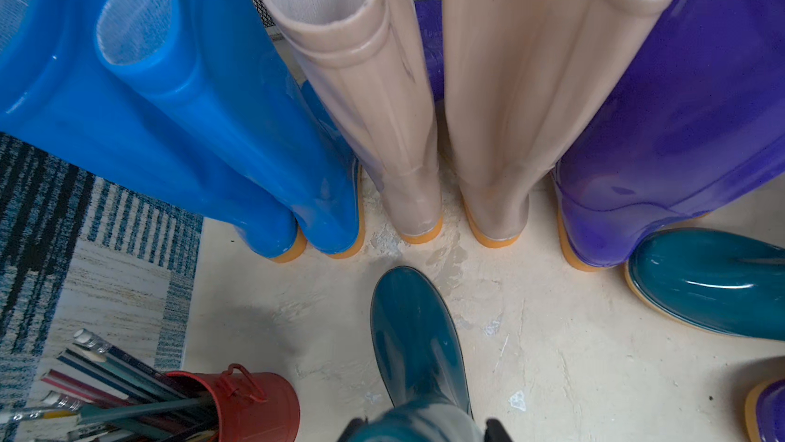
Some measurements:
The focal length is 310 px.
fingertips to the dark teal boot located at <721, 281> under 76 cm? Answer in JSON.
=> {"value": true}
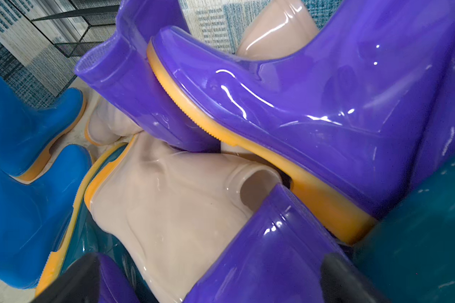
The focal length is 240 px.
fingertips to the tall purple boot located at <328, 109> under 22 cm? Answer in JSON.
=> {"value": true}
